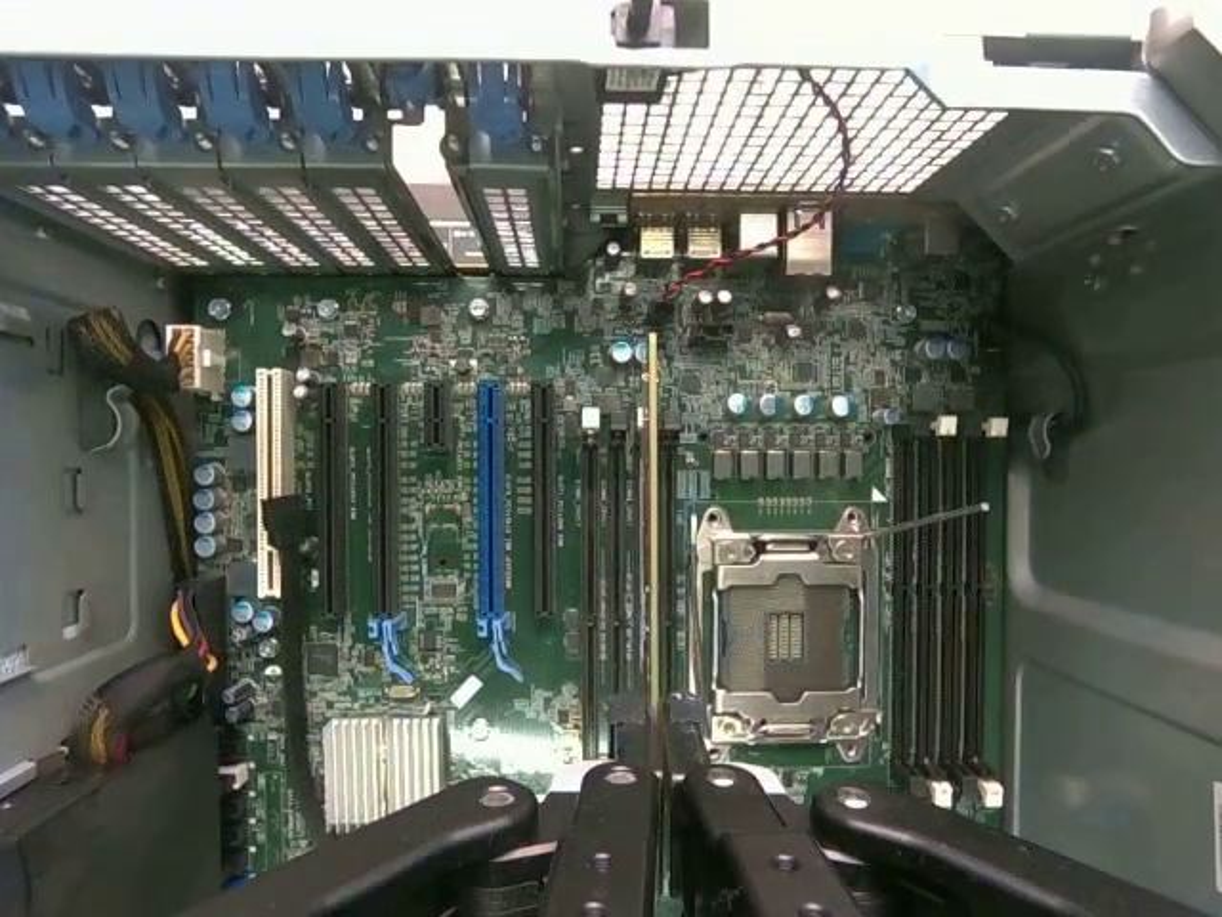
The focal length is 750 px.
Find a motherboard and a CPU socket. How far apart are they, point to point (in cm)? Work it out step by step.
Motherboard: pixel (587, 491), depth: about 29.7 cm
CPU socket: pixel (783, 612), depth: about 29.9 cm
Offset in the image plane: about 9.2 cm
Depth offset = 29.9 - 29.7 = 0.2 cm
Distance = sqrt(offset in the image plane^2 + depth offset^2) = sqrt(9.2^2 + 0.2^2) = 9.2 cm
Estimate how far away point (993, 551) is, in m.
0.305
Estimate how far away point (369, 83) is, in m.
0.180
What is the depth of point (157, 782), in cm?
23.2
